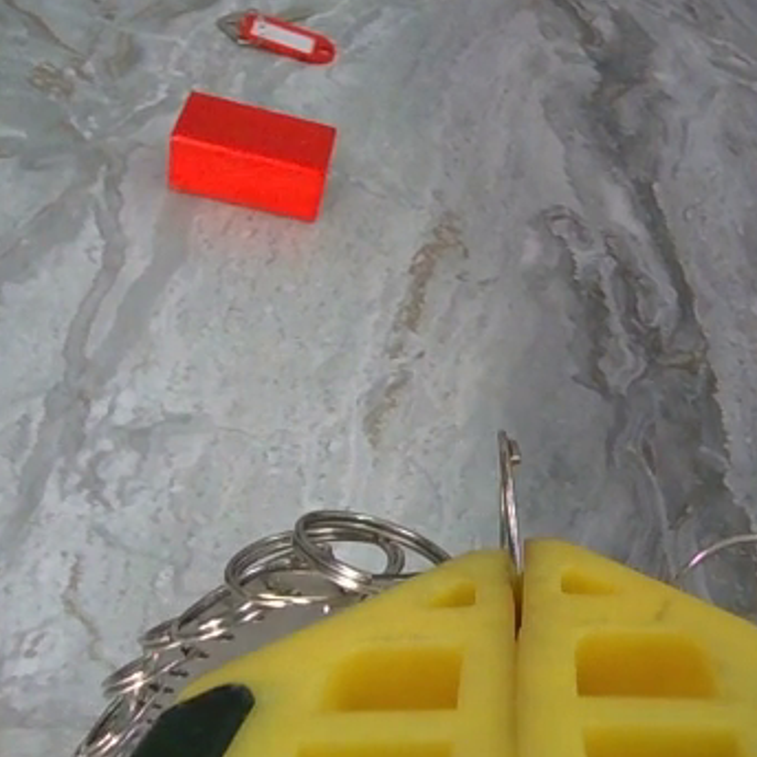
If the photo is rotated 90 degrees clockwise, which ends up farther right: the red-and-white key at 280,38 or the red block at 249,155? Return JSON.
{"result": "the red-and-white key"}
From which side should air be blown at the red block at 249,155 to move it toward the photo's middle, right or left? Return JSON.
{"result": "left"}
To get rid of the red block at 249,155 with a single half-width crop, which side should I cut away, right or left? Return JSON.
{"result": "left"}
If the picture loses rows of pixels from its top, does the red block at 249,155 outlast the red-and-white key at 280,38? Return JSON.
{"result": "yes"}
